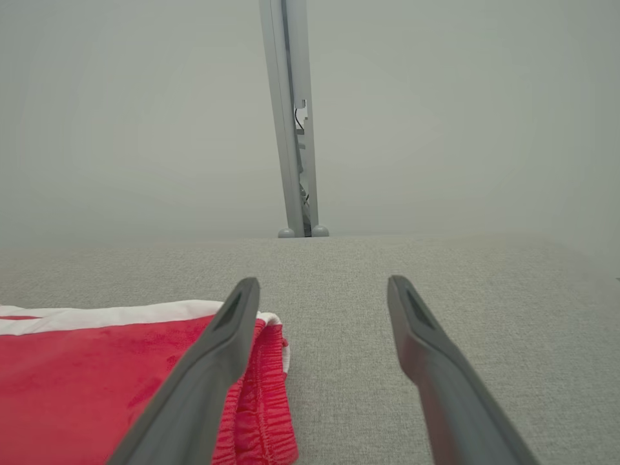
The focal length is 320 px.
A string stretched from the spot at (x=373, y=397) to the waistband at (x=273, y=413) would measure 7.2 cm.
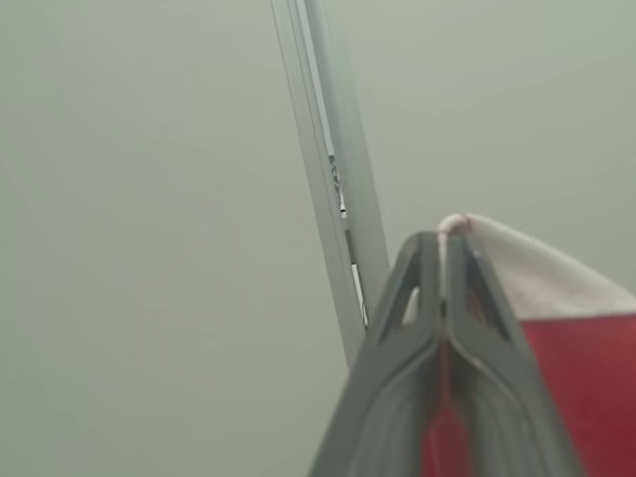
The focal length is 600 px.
A string stretched from the metal post at (x=308, y=49) to the spot at (x=28, y=314) would measure 37.3 cm.
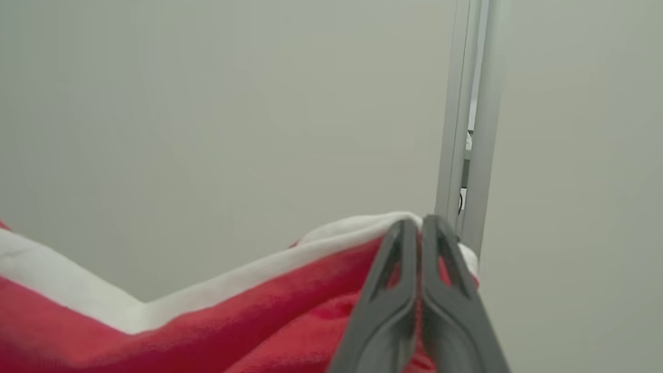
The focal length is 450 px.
A string stretched from the spot at (x=401, y=174) to the spot at (x=506, y=97) would measure 19.2 cm.
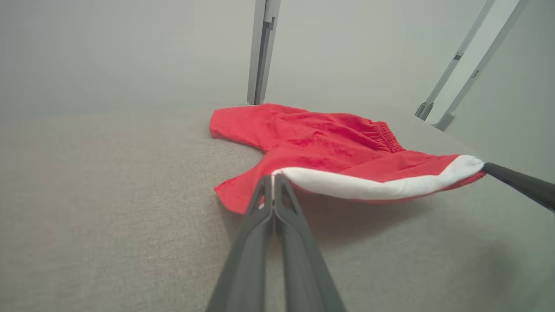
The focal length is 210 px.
A string stretched from the shorts at (x=329, y=143) to the spot at (x=222, y=208) would measure 19.4 cm.
